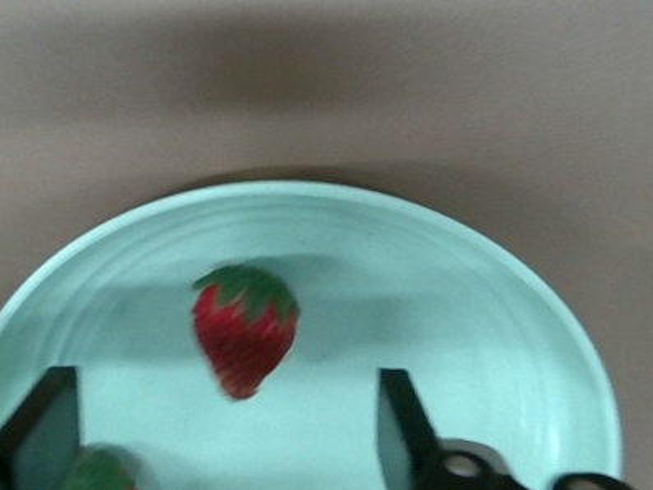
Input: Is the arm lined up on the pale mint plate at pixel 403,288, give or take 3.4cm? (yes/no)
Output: No.
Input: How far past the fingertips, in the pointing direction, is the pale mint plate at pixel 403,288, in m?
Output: Approximately 0.031m.
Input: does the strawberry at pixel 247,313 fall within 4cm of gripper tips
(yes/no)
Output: Yes.
